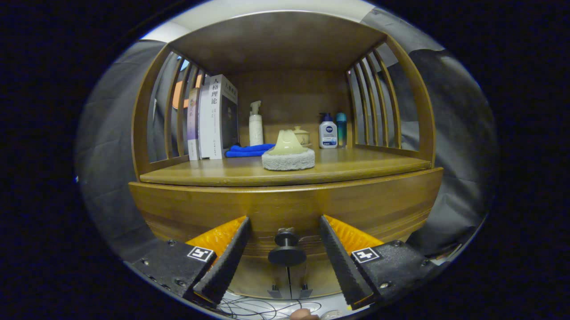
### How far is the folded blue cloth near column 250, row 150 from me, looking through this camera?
roughly 34.4 cm

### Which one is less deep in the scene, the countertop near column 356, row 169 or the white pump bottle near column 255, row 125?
the countertop

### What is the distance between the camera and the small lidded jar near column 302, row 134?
roughly 40.7 cm

